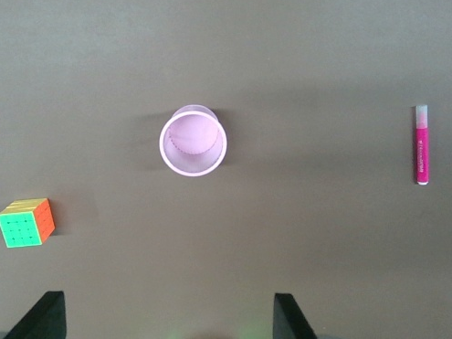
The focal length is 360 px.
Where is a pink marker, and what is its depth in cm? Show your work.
Pixel: (423, 144)
Opposite edges: (421, 105), (421, 185)
Size in the image = 185 − 105 = 80 px
True size ≈ 13.0 cm
Depth = focal length × true size ÷ size in the image = 360 × 13.0 ÷ 80 = 58.5 cm
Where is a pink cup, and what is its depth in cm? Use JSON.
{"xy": [193, 143], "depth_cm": 56.9}
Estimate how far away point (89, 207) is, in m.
0.617
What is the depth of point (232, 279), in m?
0.659
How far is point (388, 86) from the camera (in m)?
0.541
